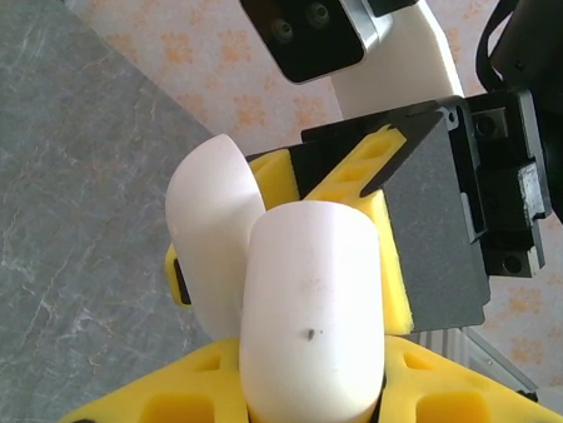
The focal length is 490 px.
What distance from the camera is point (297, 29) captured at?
0.549ft

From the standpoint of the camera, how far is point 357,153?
0.14 metres

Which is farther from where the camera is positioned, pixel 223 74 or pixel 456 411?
pixel 223 74

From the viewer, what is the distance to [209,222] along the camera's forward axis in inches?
3.71

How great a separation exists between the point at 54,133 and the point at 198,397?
509 millimetres

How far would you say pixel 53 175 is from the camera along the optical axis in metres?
0.48

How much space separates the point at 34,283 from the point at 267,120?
0.42 m

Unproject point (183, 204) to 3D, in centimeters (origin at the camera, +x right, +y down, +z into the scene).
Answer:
(-1.9, -0.1, 9.5)

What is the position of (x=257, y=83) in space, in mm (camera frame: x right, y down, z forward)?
(-35, -186, 708)

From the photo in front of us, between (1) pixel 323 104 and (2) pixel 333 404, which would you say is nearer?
(2) pixel 333 404

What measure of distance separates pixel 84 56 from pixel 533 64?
1.911 ft

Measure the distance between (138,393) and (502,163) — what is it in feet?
0.41

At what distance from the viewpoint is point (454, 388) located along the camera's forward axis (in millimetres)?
70

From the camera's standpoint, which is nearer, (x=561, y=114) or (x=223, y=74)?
(x=561, y=114)

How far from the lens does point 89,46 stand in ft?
2.13

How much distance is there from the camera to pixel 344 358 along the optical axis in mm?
63

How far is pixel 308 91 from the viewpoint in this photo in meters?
0.69

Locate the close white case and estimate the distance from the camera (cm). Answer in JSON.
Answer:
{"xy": [312, 310], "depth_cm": 6.5}
